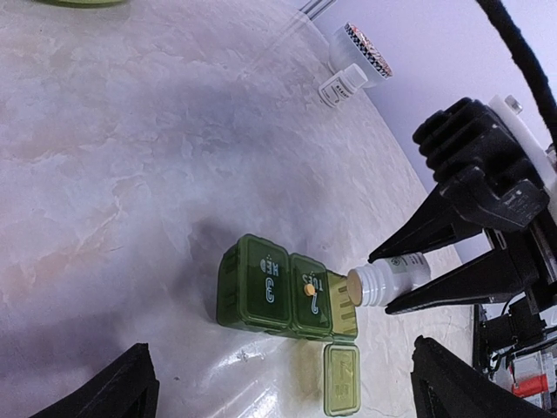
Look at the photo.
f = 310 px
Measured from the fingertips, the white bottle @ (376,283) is 0.083 m away.
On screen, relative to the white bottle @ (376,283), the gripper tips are lower.
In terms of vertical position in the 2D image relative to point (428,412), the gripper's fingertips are further up.
